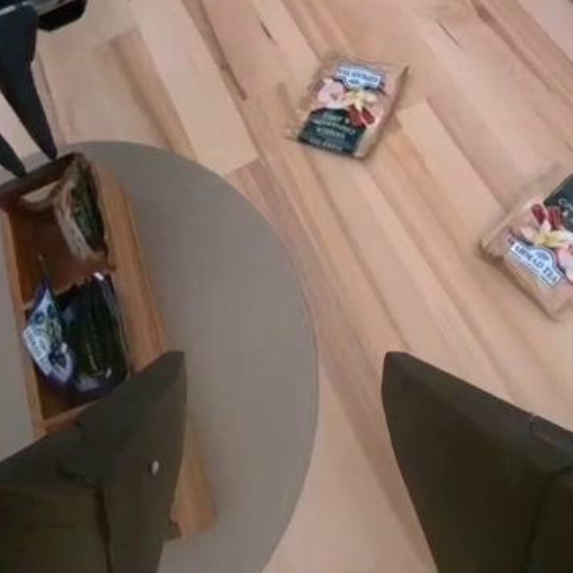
Depth estimate for the tea packet at [350, 97], please. Tell me briefly.
Answer:
Maybe 369 millimetres.
For a two-finger grasp, how wide is the tea packet at [350, 97]? Tell me briefly.
Answer:
I'd estimate 62 millimetres.
